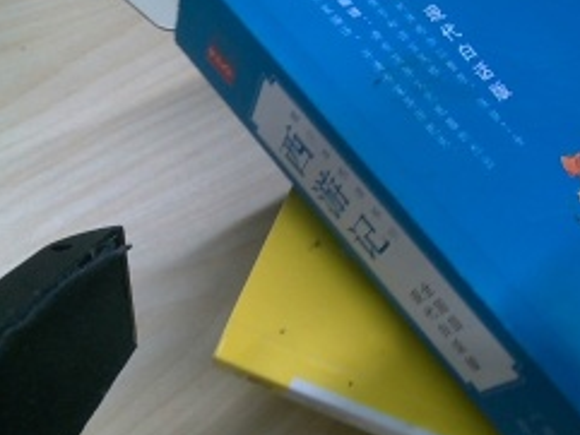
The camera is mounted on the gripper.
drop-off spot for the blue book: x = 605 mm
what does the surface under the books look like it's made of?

light wood

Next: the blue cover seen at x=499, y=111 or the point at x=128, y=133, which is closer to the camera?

The blue cover seen at x=499, y=111.

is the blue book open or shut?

shut

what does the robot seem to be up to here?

it seems to be handling or reaching for the books on the table.

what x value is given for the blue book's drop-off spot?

605 mm

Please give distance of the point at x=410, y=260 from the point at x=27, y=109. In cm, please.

16.6cm.

